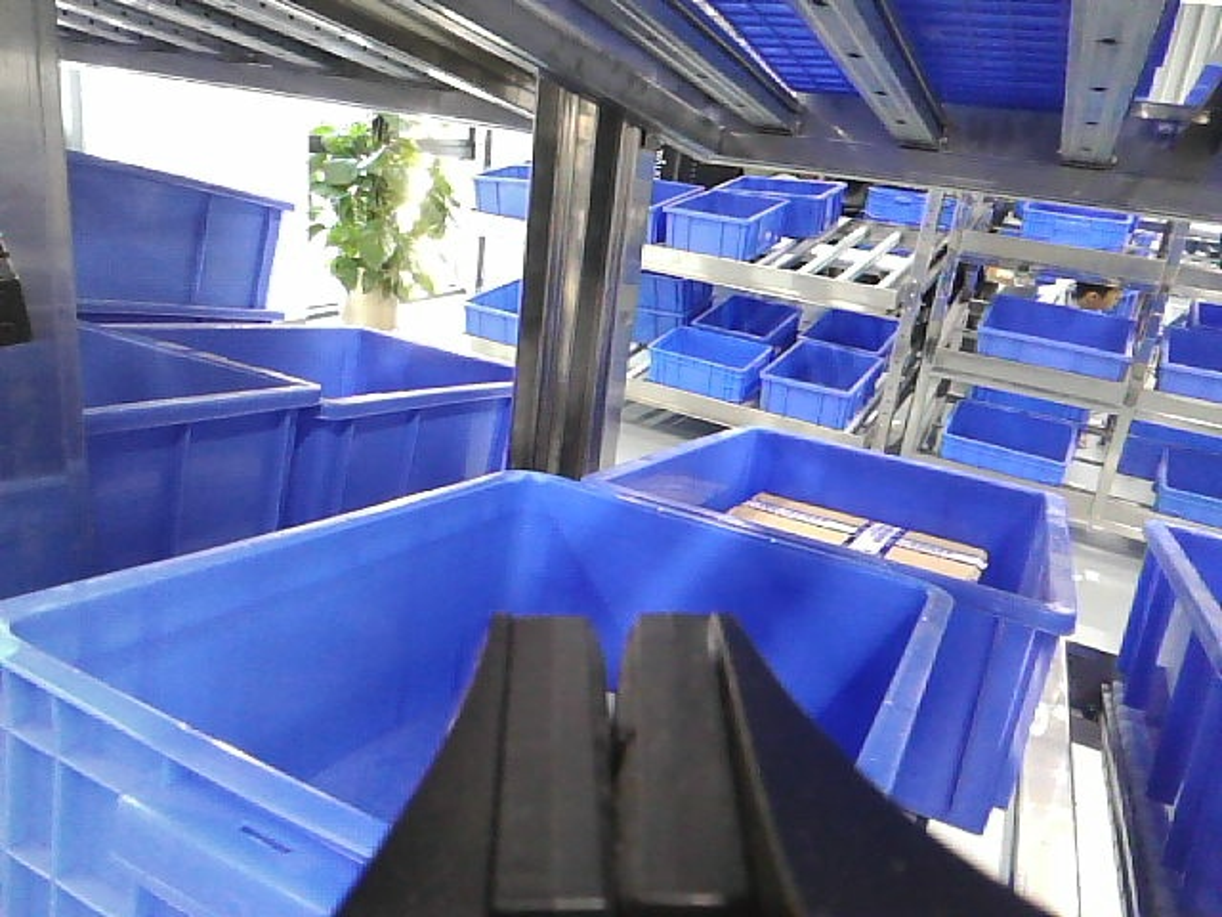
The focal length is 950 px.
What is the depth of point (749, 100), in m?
0.841
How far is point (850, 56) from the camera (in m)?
0.664
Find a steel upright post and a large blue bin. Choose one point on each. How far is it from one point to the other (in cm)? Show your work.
Steel upright post: pixel (575, 268), depth ≈ 95.7 cm
Large blue bin: pixel (231, 652), depth ≈ 45.0 cm
Offset in the image plane ≈ 30.4 cm
Depth offset = 95.7 − 45.0 = 50.7 cm
Straight-line distance = √(offset in the image plane² + depth offset²) = √(30.4² + 50.7²) = 59.1 cm
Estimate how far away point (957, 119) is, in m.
0.893
